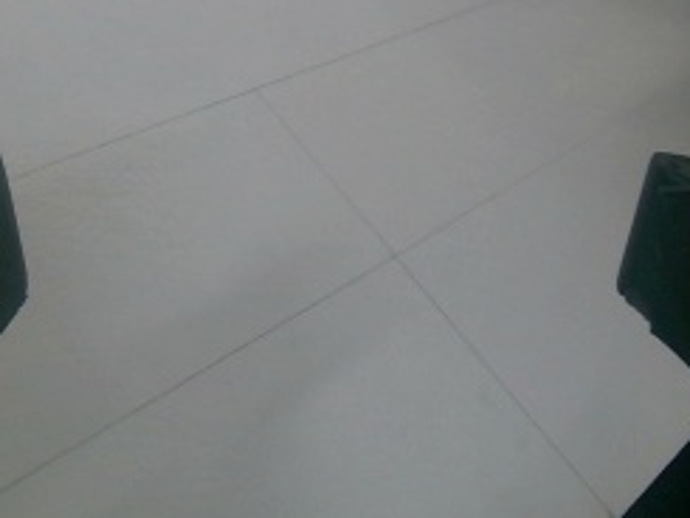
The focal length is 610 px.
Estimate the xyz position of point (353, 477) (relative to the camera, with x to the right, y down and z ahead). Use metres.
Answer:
(0.002, 0.064, 0.185)

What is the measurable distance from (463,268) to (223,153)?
0.101 metres

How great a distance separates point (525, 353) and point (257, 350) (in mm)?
95

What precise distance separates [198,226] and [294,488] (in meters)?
0.092

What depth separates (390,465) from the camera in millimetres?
190

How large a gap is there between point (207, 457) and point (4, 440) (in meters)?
0.056

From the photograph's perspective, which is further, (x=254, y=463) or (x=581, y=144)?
(x=581, y=144)

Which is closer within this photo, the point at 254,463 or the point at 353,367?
the point at 254,463

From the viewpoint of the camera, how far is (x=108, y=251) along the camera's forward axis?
19.7 centimetres

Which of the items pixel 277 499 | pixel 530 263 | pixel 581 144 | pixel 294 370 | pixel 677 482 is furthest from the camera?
pixel 581 144

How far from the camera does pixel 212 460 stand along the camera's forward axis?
0.175 m

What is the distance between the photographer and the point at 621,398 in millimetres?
226

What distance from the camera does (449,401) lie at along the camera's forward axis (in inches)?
8.13

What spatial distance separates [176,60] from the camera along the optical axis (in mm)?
248

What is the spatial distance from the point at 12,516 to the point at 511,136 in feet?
0.781

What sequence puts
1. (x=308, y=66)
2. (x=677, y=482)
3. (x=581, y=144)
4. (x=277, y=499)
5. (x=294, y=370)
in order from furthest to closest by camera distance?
(x=581, y=144) → (x=308, y=66) → (x=677, y=482) → (x=294, y=370) → (x=277, y=499)

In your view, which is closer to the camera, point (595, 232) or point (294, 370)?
point (294, 370)

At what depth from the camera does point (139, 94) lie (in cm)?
23.4

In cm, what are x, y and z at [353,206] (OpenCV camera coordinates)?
(0.2, -2.0, 23.5)

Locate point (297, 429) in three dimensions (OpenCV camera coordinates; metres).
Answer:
(-0.015, 0.051, 0.187)

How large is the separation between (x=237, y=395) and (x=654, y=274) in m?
0.130

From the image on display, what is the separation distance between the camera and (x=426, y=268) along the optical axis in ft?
0.756

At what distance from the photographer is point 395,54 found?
0.288 meters
